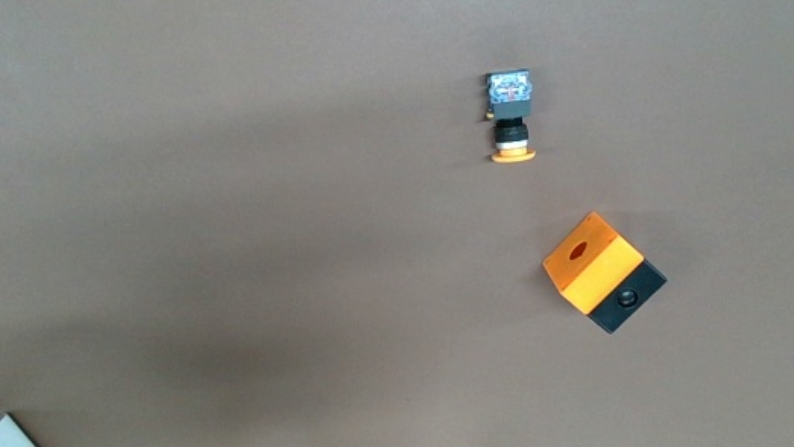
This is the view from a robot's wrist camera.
**Question:** The orange block at pixel <592, 260> less wide than 5 cm? Write 1 for yes and 0 for no.
**Answer:** 0

**Question:** What's the distance from my viewpoint to the orange block at pixel <592, 260> (cm)?
**Answer:** around 51.4 cm

